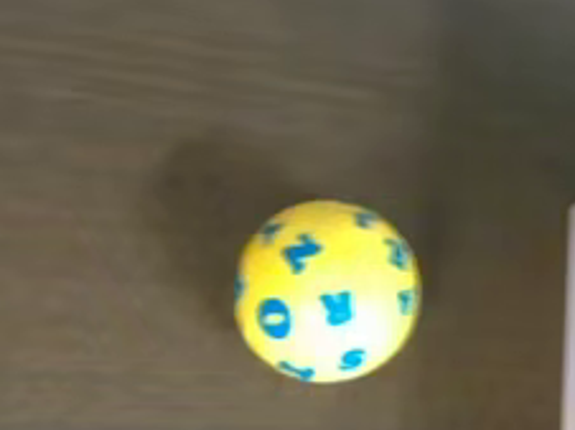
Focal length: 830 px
What gripper opening do I need for the yellow ball? Tell me briefly.
2.5 inches wide.
Please tell me the depth of the yellow ball as seen from the camera. Answer in a sentence.
That's 10.8 inches.
